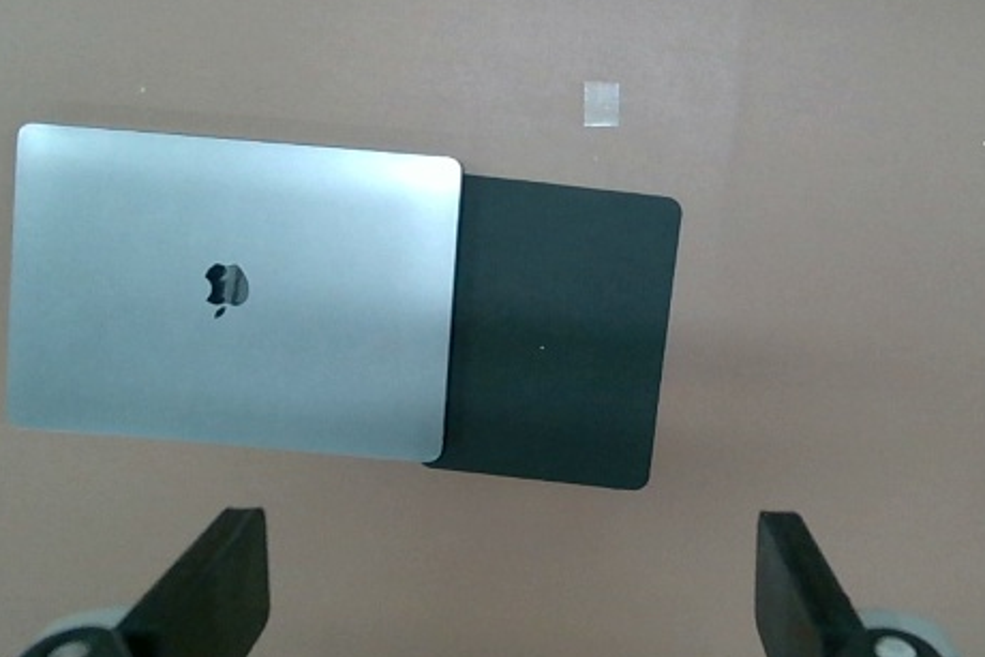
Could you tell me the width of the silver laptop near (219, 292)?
Approximately 8.2 inches.
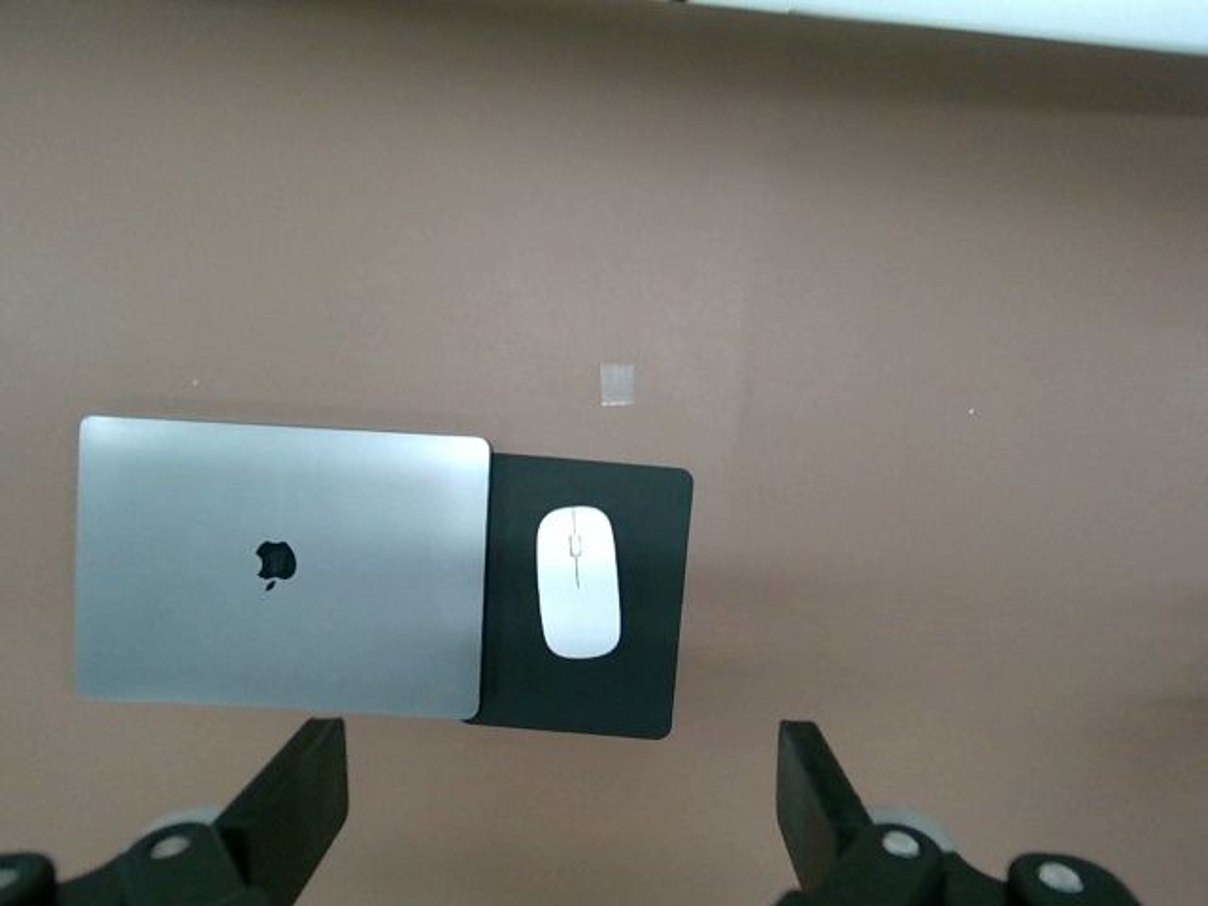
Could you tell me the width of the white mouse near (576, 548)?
Approximately 2.2 inches.
